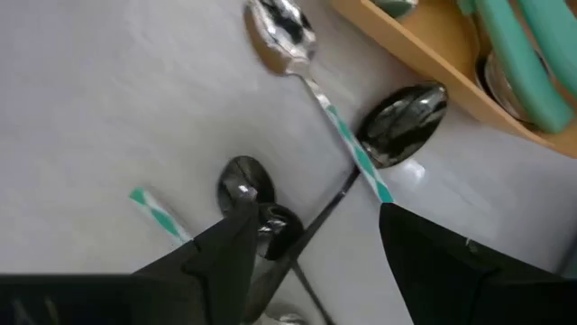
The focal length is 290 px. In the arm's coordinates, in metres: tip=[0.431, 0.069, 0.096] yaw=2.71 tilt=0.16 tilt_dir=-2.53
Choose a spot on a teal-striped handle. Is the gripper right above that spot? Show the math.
Teal-striped handle: pixel (151, 207)
Spot straight below the gripper: (293, 161)
Offset right in the picture ≈ -0.094 m
Offset up in the picture ≈ -0.028 m
Picture right, in the arm's axes = (cos(yaw), sin(yaw)) = (cos(2.71), sin(2.71)) = (-0.908, 0.418)
Picture up, in the arm's axes = (-sin(yaw), cos(yaw)) = (-0.418, -0.908)
Move = offset right × picture right + offset up × picture up = -0.094 × (-0.908, 0.418) + (-0.028) × (-0.418, -0.908) = (0.097, -0.014) m
Goal = tip + move = (0.431, 0.069) + (0.097, -0.014) = (0.528, 0.055) m
Distance to move = √(0.097² + (-0.014)²) = 0.098 m
Lined up (within 0.02 m)? 0.098 ≥ 0.02, so no
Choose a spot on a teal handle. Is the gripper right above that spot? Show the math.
Teal handle: pixel (552, 21)
Spot straight below the gripper: (293, 161)
Offset right in the picture ≈ 0.139 m
Offset up in the picture ≈ 0.084 m
Picture right, in the arm's axes = (cos(yaw), sin(yaw)) = (cos(2.71), sin(2.71)) = (-0.908, 0.418)
Picture up, in the arm's axes = (-sin(yaw), cos(yaw)) = (-0.418, -0.908)
Move = offset right × picture right + offset up × picture up = 0.139 × (-0.908, 0.418) + 0.084 × (-0.418, -0.908) = (-0.161, -0.018) m
Goal = tip + move = (0.431, 0.069) + (-0.161, -0.018) = (0.270, 0.051) m
Distance to move = √((-0.161)² + (-0.018)²) = 0.162 m
Lined up (within 0.02 m)? 0.162 ≥ 0.02, so no
